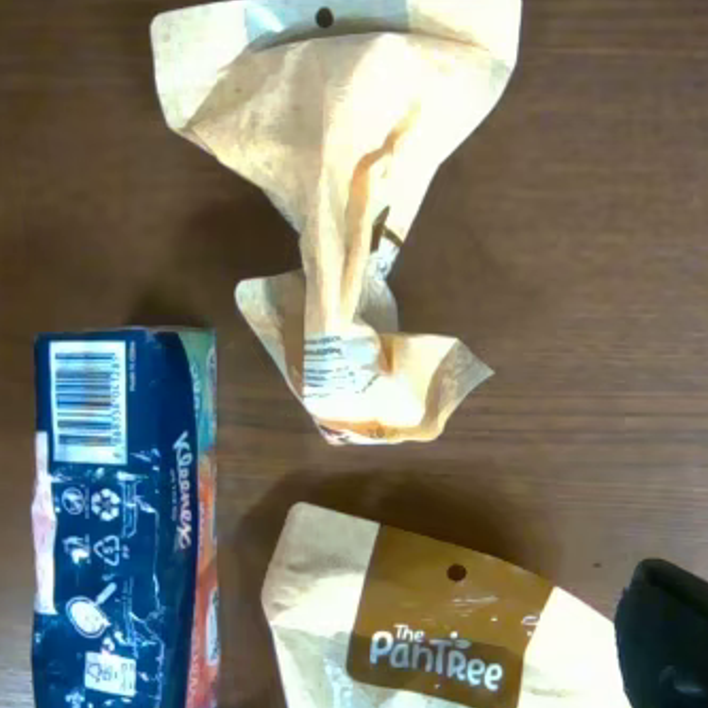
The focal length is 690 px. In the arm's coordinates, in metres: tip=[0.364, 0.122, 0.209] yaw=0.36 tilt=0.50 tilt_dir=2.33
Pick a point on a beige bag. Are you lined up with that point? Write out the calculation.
Beige bag: pixel (434, 643)
Where the gripper would land: (386, 436)
Gap right in the image: about 0.022 m
Gap up in the image: about -0.080 m
Image right, in the arm's axes = (cos(yaw), sin(yaw)) = (cos(0.36), sin(0.36)) = (0.936, 0.352)
Image up, in the arm's axes = (-sin(yaw), cos(yaw)) = (-0.352, 0.936)
Move = gap right * image right + gap up * image up = 0.022 * (0.936, 0.352) + (-0.080) * (-0.352, 0.936) = (0.049, -0.067) m
Goal = tip + move = (0.364, 0.122) + (0.049, -0.067) = (0.413, 0.055) m
Length of the move = sqrt(0.049^2 + (-0.067)^2) = 0.083 m
Lined up (within 0.02 m)? 0.083 >= 0.02, so no
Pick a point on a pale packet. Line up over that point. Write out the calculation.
Pale packet: pixel (330, 88)
Where the gripper would land: (386, 436)
Gap right in the image: about -0.018 m
Gap up in the image: about 0.137 m
Image right, in the arm's axes = (cos(yaw), sin(yaw)) = (cos(0.36), sin(0.36)) = (0.936, 0.352)
Image up, in the arm's axes = (-sin(yaw), cos(yaw)) = (-0.352, 0.936)
Move = gap right * image right + gap up * image up = -0.018 * (0.936, 0.352) + 0.137 * (-0.352, 0.936) = (-0.065, 0.122) m
Goal = tip + move = (0.364, 0.122) + (-0.065, 0.122) = (0.299, 0.244) m
Length of the move = sqrt((-0.065)^2 + 0.122^2) = 0.138 m
Lined up to begin with (within 0.02 m)? 0.138 >= 0.02, so no
